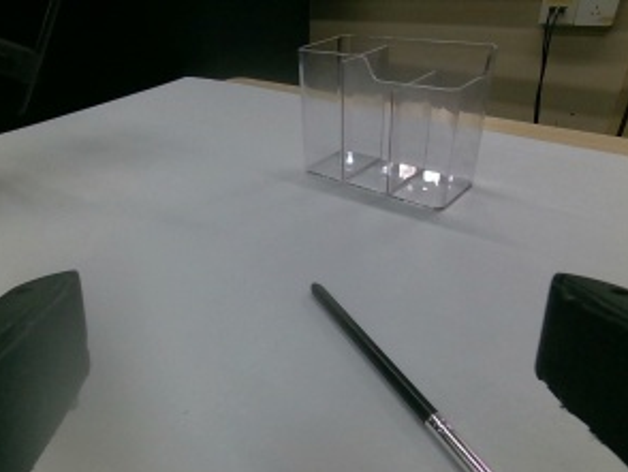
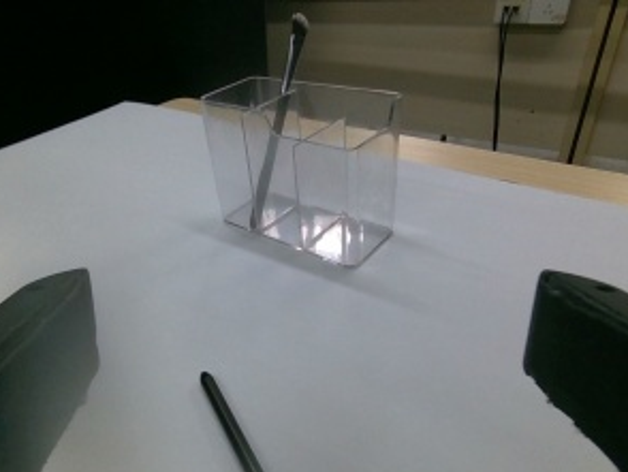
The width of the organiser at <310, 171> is 13 centimetres.
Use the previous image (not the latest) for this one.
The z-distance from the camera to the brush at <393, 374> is 20 centimetres.
